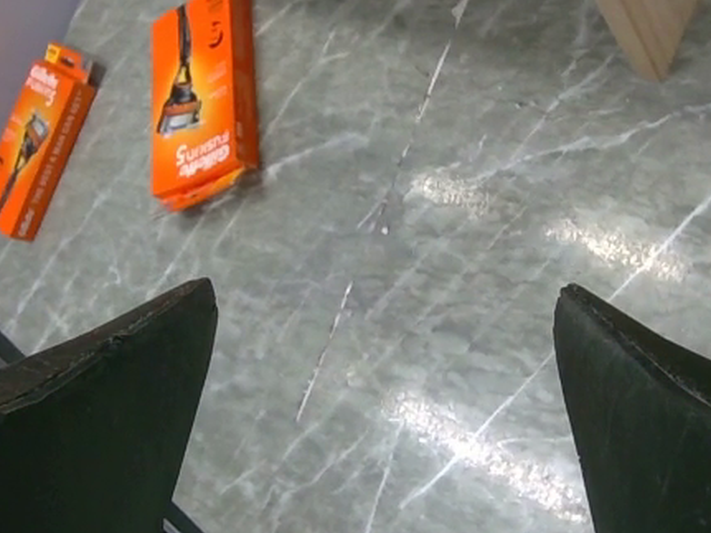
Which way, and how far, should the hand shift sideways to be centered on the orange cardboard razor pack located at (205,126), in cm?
Left by 15.9 cm

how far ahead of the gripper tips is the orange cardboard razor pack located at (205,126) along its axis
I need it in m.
0.316 m

